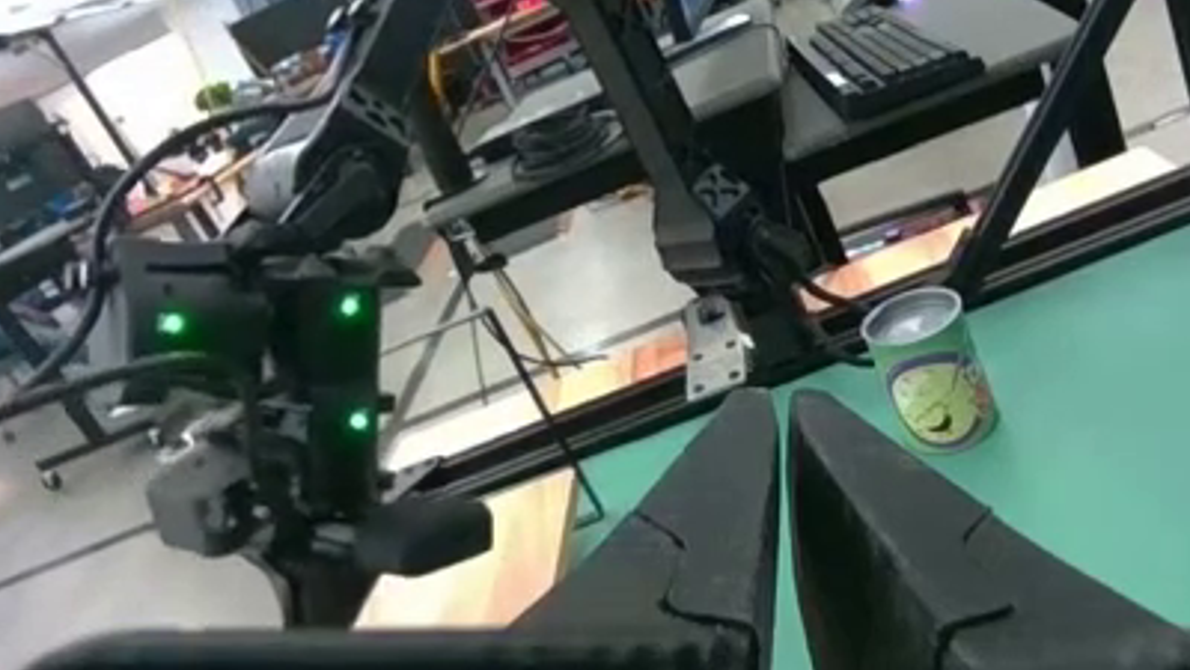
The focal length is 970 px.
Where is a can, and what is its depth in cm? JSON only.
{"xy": [917, 340], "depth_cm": 57.2}
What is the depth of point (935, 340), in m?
0.568
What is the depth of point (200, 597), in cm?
268.8
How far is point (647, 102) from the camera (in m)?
0.657
